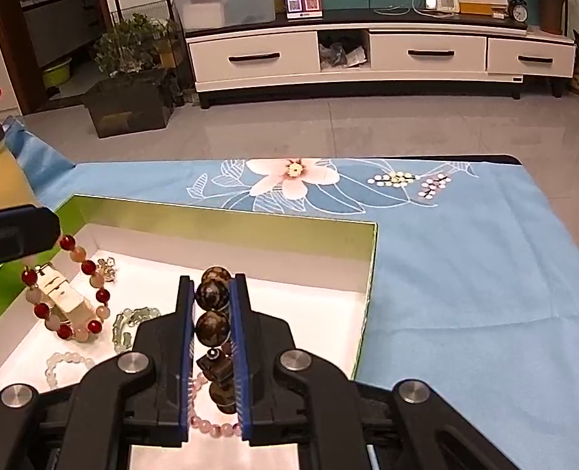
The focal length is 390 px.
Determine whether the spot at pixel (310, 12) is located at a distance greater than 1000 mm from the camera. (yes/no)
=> Yes.
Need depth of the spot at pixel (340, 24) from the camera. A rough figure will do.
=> ~152 cm.
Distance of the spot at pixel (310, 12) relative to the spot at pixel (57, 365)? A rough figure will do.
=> ~174 cm.
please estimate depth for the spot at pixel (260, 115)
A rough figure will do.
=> ~171 cm.
